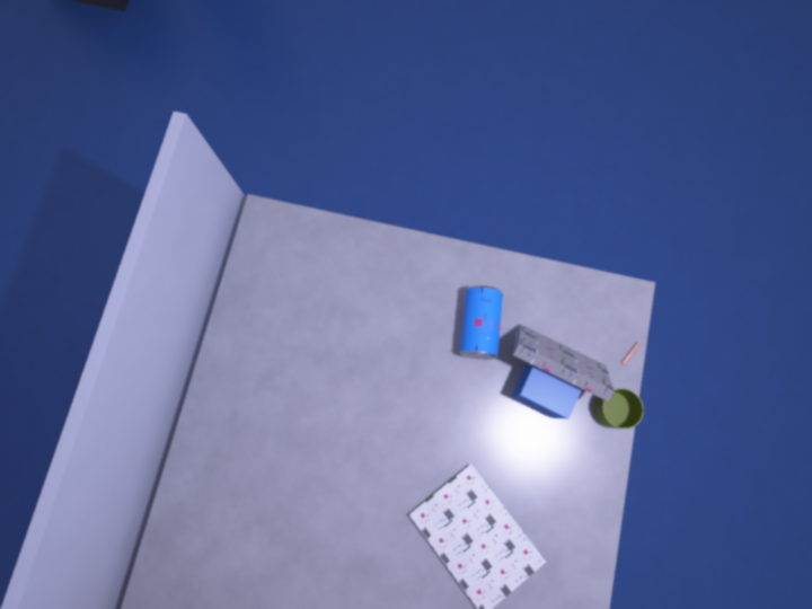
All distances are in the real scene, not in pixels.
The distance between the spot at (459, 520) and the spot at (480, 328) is 326 millimeters.
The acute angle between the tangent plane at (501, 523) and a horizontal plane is 0°.
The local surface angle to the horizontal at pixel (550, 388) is 0°.
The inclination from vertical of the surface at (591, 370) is 30°.
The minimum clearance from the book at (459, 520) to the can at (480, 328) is 183 millimeters.
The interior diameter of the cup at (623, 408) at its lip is 65 millimeters.
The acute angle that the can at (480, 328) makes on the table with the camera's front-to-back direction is 7°.
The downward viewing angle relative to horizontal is 78°.
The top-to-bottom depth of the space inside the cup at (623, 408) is 50 millimeters.
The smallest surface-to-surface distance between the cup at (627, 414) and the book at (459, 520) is 225 millimeters.
